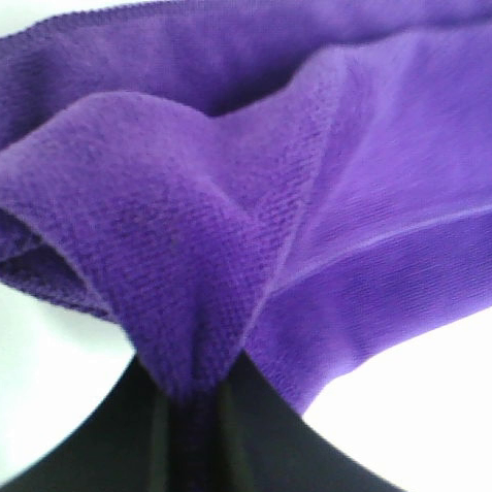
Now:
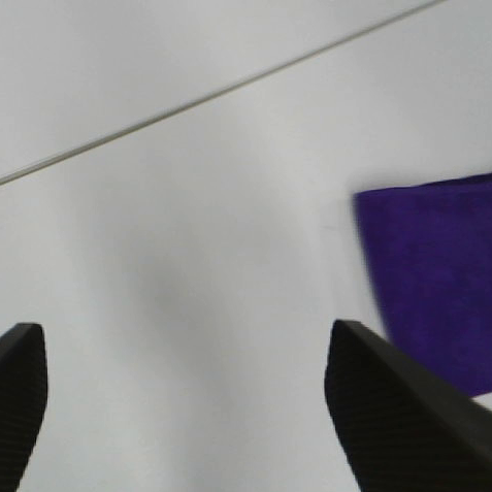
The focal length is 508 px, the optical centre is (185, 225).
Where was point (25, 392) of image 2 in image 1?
on the gripper
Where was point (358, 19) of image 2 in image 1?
out of view
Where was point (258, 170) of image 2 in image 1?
out of view
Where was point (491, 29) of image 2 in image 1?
out of view
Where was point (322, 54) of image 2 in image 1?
out of view
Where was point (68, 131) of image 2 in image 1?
out of view
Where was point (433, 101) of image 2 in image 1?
out of view
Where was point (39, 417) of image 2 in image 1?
on the gripper
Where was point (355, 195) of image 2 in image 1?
out of view
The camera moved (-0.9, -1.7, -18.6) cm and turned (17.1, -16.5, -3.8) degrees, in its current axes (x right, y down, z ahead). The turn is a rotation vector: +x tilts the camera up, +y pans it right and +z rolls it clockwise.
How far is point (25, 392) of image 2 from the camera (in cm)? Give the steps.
Same point in image 1: it moves with the camera, so can't triangulate
Depth by eye ≈ 10.5 cm
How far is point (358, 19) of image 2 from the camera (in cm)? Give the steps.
Same point in image 1: out of view, so can't triangulate
Depth by eye ≈ 41.1 cm
